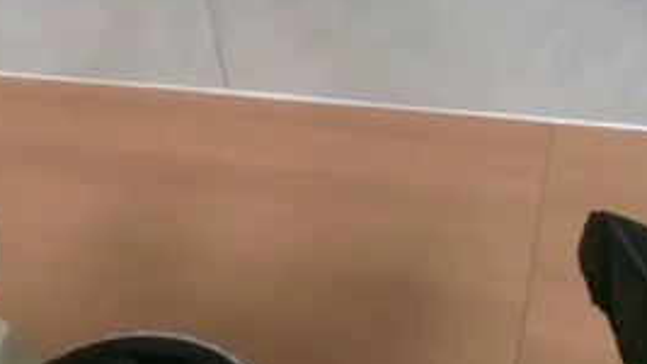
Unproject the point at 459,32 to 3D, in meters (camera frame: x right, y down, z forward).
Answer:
(0.110, -0.123, 0.693)

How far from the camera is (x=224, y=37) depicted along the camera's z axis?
0.762 meters

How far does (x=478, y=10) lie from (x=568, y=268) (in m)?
0.220

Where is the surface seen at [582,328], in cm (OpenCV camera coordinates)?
(18.2, 10.5, 57.8)

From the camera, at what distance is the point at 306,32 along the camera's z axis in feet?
2.396

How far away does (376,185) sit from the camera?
691 mm

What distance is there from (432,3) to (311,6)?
0.344ft

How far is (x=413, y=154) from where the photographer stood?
0.710 metres

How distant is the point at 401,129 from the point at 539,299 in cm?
20.8

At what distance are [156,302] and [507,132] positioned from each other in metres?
0.338

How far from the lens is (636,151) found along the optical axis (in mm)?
693

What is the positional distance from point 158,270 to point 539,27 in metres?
0.370

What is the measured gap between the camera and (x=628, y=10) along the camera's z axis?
64.4 centimetres

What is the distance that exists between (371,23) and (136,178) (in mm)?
256

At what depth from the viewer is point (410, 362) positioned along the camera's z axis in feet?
1.905

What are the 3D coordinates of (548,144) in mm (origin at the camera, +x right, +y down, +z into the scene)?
(189, -30, 706)

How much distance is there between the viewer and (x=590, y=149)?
2.290 ft

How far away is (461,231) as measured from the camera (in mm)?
649
